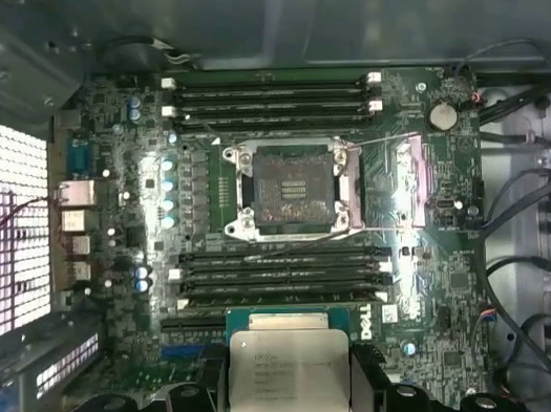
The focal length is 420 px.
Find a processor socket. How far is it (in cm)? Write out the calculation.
Location: (297, 182)
Edges: (237, 191), (356, 188)
Size in the image = √((356 − 237)² + (191 − 188)²) = 119 px
Actual size ≈ 8.7 cm
Depth = focal length × actual size / size in the image = 420 × 8.7 / 119 = 30.7 cm
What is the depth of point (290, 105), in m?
0.312
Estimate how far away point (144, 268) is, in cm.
29.9
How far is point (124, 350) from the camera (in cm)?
30.4
